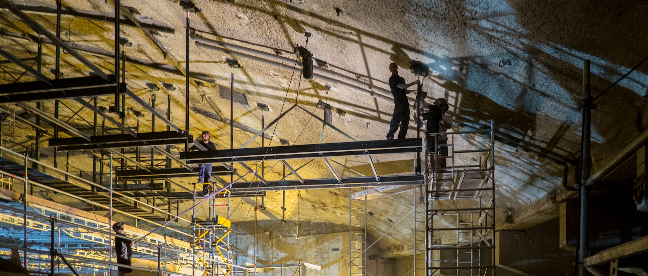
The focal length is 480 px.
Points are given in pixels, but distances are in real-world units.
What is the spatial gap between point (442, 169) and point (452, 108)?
1107 millimetres

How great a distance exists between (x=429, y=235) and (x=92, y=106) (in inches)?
255

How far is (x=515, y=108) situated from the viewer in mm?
7301

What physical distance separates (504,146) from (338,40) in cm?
360

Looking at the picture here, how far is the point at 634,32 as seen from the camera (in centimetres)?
509

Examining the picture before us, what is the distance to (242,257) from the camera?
21.0 meters

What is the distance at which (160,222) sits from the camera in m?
17.3

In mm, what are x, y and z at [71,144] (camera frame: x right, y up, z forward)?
(-4580, -116, 8742)

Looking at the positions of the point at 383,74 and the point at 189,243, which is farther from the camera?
the point at 189,243

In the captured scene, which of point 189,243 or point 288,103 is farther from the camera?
point 189,243

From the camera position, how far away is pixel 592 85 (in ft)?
20.0

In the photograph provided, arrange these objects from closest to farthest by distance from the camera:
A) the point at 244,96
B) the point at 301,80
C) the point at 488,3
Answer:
the point at 488,3 → the point at 301,80 → the point at 244,96

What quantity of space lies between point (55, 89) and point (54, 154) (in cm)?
693

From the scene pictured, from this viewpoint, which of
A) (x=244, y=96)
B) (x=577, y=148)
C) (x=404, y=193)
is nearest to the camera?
(x=577, y=148)

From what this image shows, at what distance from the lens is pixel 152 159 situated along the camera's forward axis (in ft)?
40.1

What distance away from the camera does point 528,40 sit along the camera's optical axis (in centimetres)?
598

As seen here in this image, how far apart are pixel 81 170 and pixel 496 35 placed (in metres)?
16.3

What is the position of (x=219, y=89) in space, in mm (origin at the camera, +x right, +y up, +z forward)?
(-2452, 1145, 11281)

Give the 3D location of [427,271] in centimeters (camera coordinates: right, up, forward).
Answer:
(163, -209, 759)

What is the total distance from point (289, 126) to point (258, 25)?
424 centimetres

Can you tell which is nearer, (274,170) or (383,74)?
(383,74)

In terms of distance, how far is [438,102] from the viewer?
7641mm

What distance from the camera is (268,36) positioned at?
819cm
